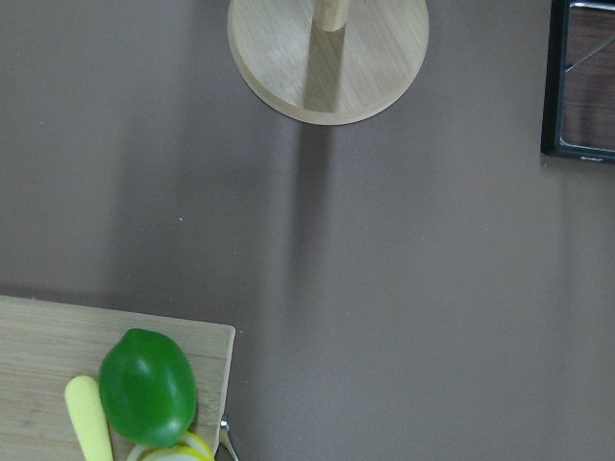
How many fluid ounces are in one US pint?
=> One US pint is 16 US fluid ounces.
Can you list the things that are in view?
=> There is a round wooden base with a post, a wooden board, a green fruit or vegetable, something yellow partly under it, a pale yellow handle, a bit of a metal object, and the corner of a dark tray or frame.
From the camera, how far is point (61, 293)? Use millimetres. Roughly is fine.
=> 315 millimeters
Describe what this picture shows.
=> A plain grey-brown tabletop is seen from above, with a round wooden base at the top, a dark-edged tray or frame in the upper right corner, and a wooden board holding a green item and some yellow things in the lower left.
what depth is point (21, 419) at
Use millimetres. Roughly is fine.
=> 291 millimeters
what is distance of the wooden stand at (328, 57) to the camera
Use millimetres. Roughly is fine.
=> 327 millimeters
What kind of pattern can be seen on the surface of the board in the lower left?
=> It has a light wood grain pattern.
